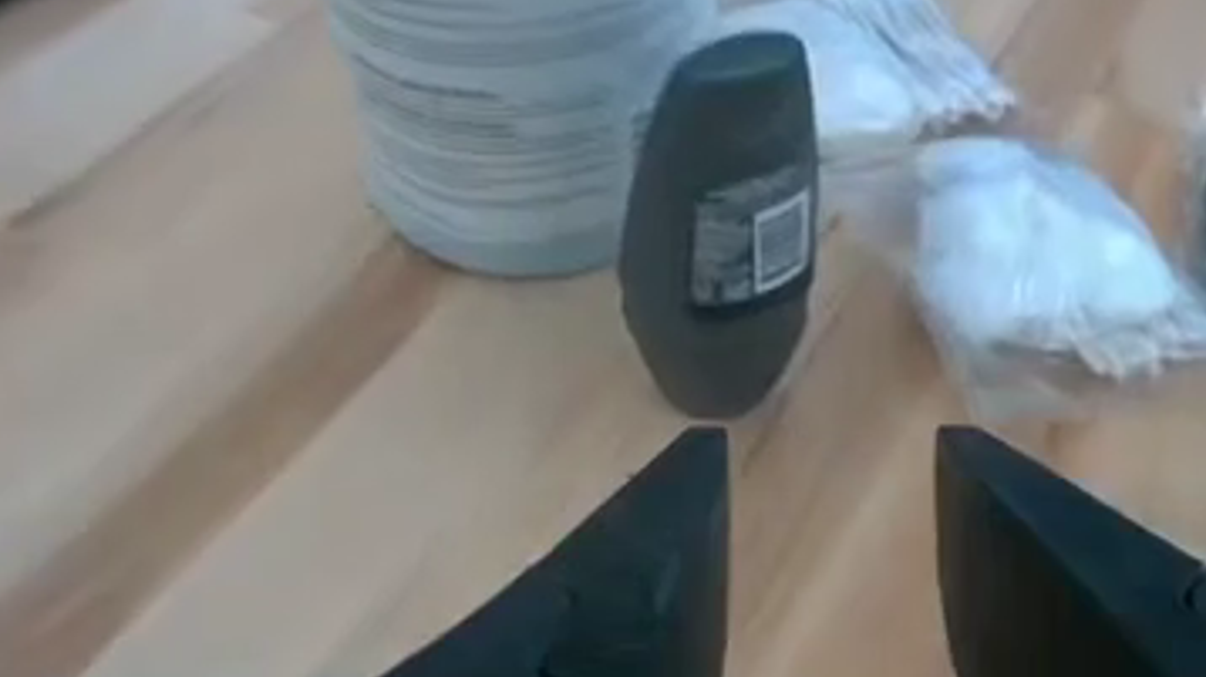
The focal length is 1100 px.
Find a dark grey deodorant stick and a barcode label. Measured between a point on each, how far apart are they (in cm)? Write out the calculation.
Dark grey deodorant stick: pixel (722, 190), depth ~ 22.3 cm
Barcode label: pixel (783, 223), depth ~ 23.5 cm
Difference across the image ~ 1.4 cm
Depth difference = 23.5 - 22.3 = 1.2 cm
Distance = sqrt(difference across the image**2 + depth difference**2) = sqrt(1.4**2 + 1.2**2) = 1.8 cm
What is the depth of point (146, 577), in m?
0.252
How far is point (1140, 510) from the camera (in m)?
0.275
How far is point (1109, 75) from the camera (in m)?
0.392
